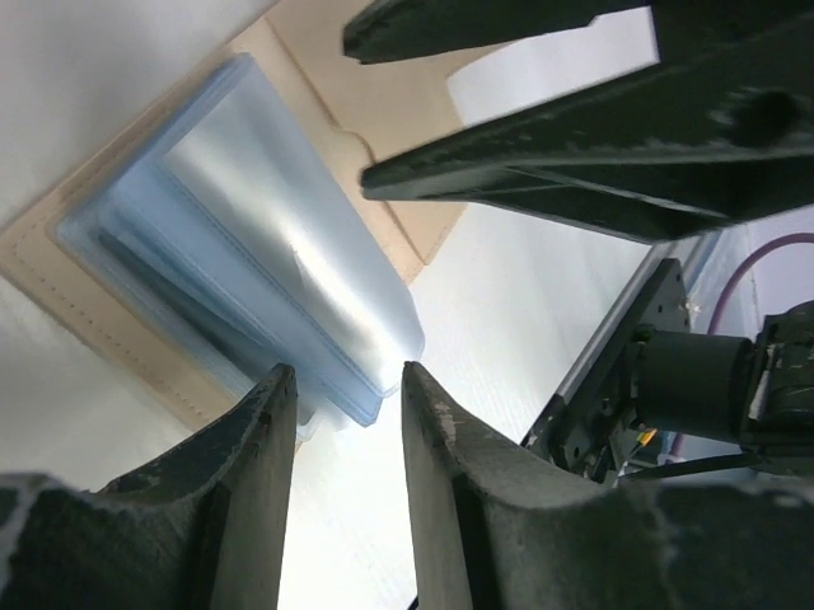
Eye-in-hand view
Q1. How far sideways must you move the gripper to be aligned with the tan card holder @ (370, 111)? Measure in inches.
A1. Right 0.3 inches.

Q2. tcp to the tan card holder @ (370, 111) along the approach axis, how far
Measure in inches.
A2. 4.0 inches.

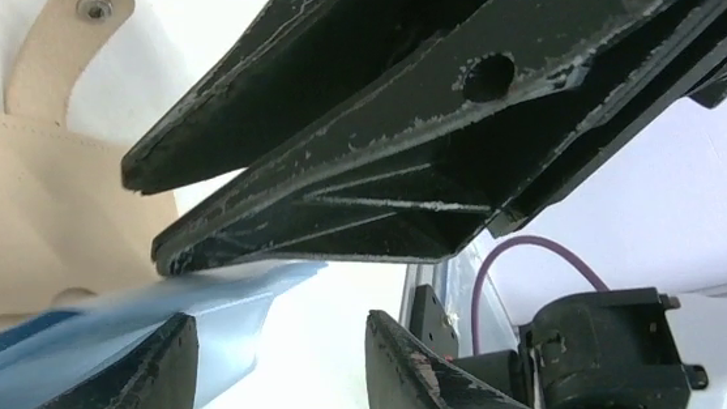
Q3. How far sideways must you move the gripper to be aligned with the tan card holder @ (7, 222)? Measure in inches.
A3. Left 3.0 inches.

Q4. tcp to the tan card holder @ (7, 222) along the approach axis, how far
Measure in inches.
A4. 1.1 inches.

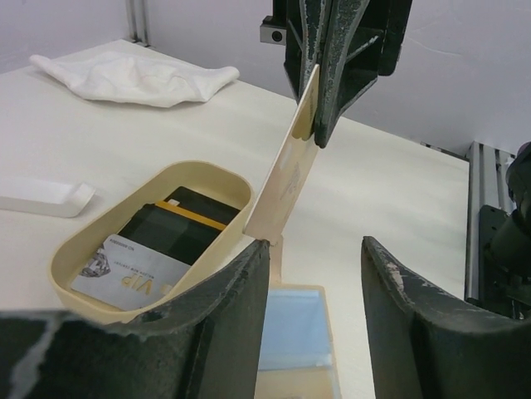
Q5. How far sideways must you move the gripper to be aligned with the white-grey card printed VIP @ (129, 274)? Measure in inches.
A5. Left 6.3 inches.

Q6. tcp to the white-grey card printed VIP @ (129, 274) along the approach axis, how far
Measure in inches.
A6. 2.6 inches.

